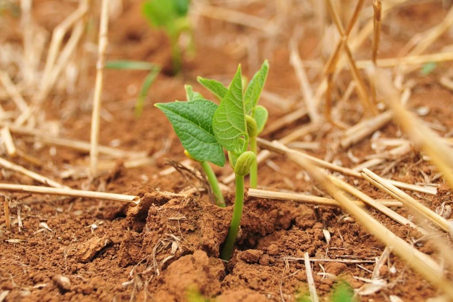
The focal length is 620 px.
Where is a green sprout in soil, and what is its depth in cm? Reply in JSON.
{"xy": [222, 133], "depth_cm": 31.0}
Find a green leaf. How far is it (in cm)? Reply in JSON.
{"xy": [230, 116], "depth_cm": 31.0}
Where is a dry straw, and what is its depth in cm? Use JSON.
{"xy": [344, 169], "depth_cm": 37.9}
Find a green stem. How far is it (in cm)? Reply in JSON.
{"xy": [234, 220], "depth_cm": 32.9}
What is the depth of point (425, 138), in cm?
26.1
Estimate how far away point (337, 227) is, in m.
0.351
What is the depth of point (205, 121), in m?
0.318
